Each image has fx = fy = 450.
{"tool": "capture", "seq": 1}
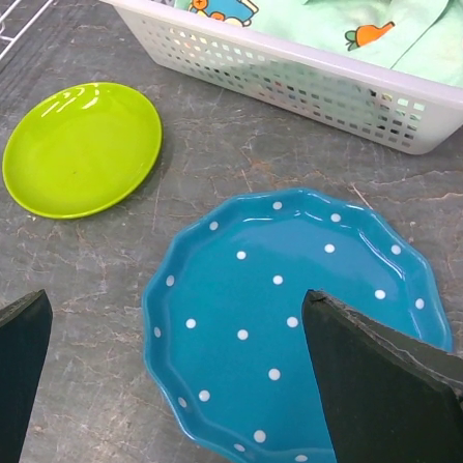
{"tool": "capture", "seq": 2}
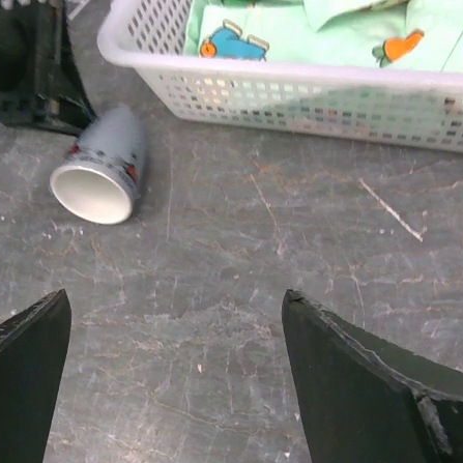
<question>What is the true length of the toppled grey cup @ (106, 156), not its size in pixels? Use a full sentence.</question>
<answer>The longest visible dimension of the toppled grey cup @ (106, 156) is 0.103 meters.</answer>
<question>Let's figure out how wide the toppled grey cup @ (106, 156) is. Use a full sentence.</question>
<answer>The toppled grey cup @ (106, 156) is approximately 0.063 meters in width.</answer>
